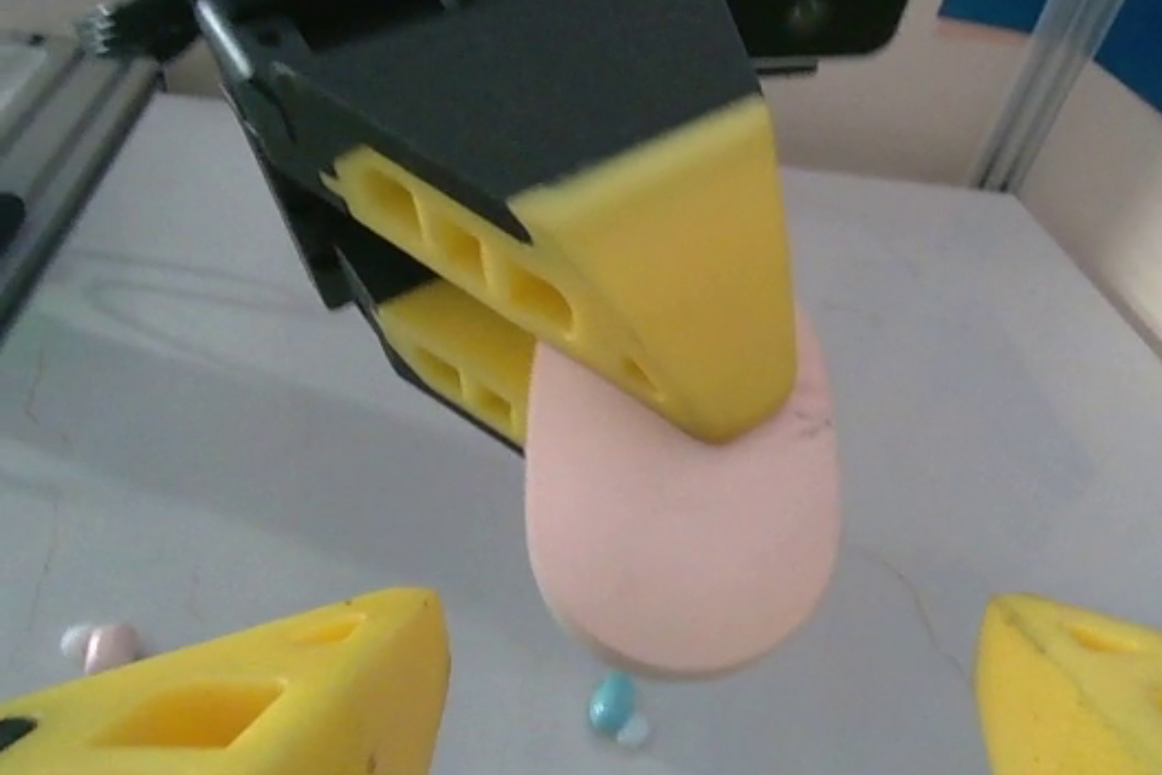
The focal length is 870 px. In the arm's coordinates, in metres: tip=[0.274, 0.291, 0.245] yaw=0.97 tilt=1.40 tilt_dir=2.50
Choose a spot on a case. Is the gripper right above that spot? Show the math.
Case: pixel (683, 533)
Spot straight below the gripper: (695, 669)
Gap right in the image ≈ -0.003 m
Gap up in the image ≈ 0.012 m
Image right, in the arm's axes = (cos(yaw), sin(yaw)) = (cos(0.97), sin(0.97)) = (0.565, 0.825)
Image up, in the arm's axes = (-sin(yaw), cos(yaw)) = (-0.825, 0.565)
Move = gap right × image right + gap up × image up = -0.003 × (0.565, 0.825) + 0.012 × (-0.825, 0.565) = (-0.012, 0.004) m
Target = tip + move = (0.274, 0.291) + (-0.012, 0.004) = (0.262, 0.295) m
Length of the move = √((-0.012)² + 0.004²) = 0.013 m
Lined up (within 0.02 m)? 0.013 < 0.02, so yes
